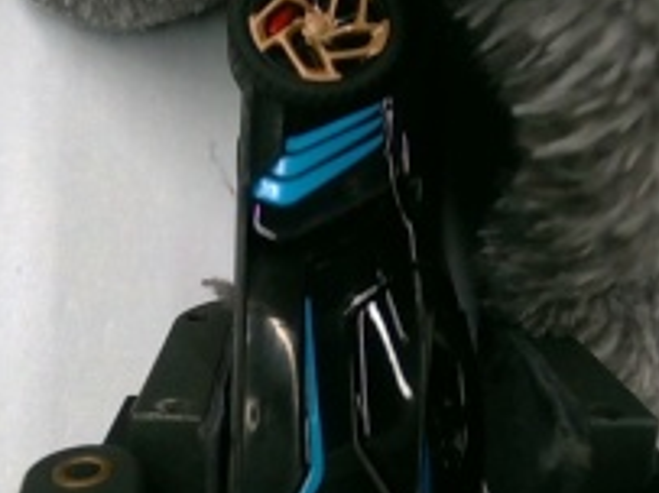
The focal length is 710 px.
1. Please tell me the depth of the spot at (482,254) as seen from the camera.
0.081 metres.
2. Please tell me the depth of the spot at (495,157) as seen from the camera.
0.078 metres.
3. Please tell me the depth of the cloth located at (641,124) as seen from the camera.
0.069 metres.
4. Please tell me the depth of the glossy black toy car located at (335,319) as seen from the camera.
0.074 metres.
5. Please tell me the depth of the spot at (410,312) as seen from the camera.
0.074 metres.
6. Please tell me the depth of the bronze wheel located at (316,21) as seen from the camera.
0.077 metres.
